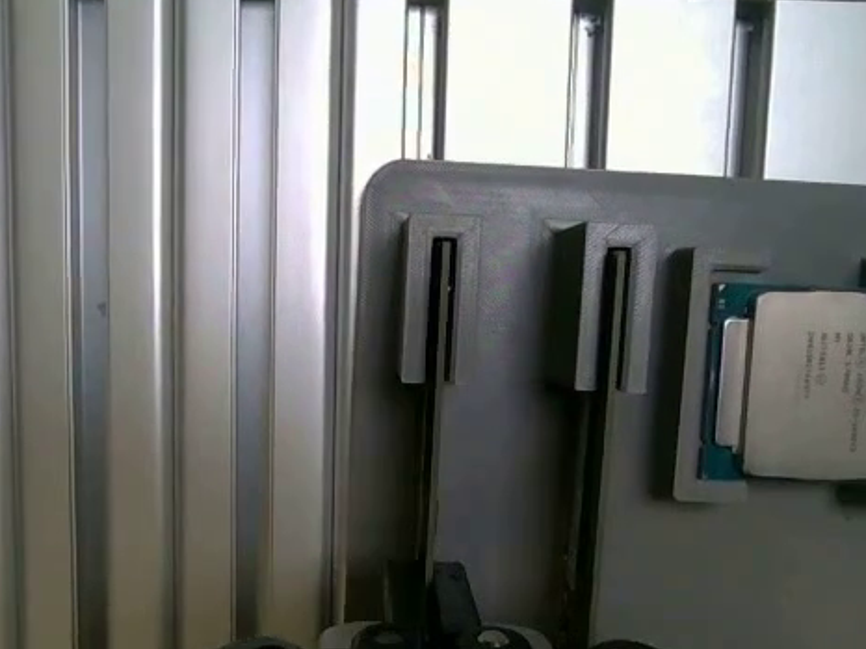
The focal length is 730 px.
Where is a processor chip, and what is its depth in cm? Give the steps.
Position in the image: (831, 370)
Edge pixels: (823, 479), (837, 293)
Apparent size = √((837 - 823)² + (479 - 293)²) = 187 px
True size ≈ 4.1 cm
Depth = focal length × true size / apparent size = 730 × 4.1 / 187 = 16.0 cm
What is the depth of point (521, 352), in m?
0.172
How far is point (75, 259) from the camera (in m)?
0.177
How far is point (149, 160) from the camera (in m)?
0.175
